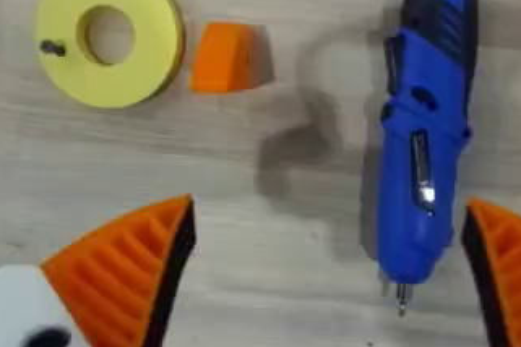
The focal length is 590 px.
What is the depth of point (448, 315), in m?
0.411
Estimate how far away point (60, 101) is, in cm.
39.0
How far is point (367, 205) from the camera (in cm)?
39.8
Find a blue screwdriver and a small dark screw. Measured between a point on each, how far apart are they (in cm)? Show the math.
Blue screwdriver: at (422, 124), depth ≈ 34.8 cm
Small dark screw: at (49, 49), depth ≈ 36.2 cm
Difference in the image plane ≈ 23.0 cm
Depth difference = 36.2 − 34.8 = 1.4 cm
Straight-line distance = √(difference in the image plane² + depth difference²) = √(23.0² + 1.4²) = 23.0 cm
